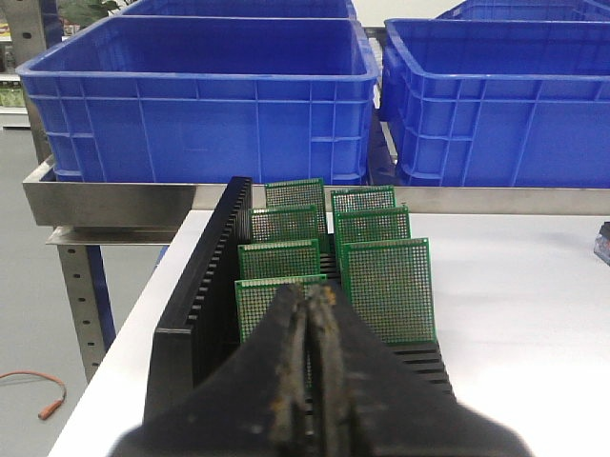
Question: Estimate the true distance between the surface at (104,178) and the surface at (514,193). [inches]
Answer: The surface at (514,193) lies at a distance from the surface at (104,178) of about 21.0 inches.

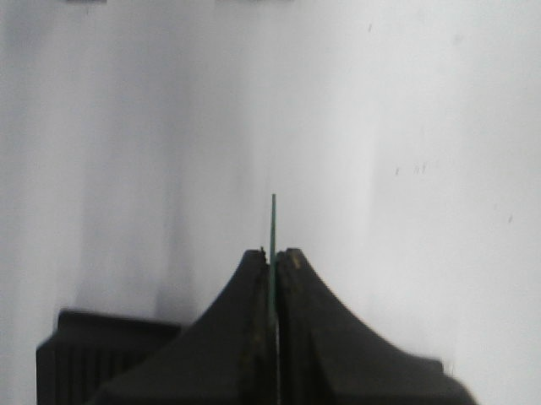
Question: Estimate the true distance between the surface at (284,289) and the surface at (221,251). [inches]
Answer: The surface at (221,251) lies at a distance from the surface at (284,289) of about 7.7 inches.

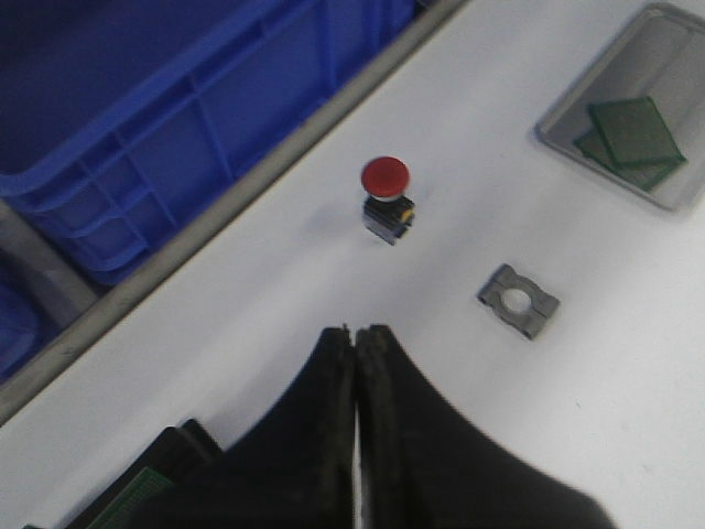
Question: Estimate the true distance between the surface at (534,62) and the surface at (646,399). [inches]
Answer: The surface at (646,399) lies at a distance from the surface at (534,62) of about 13.9 inches.

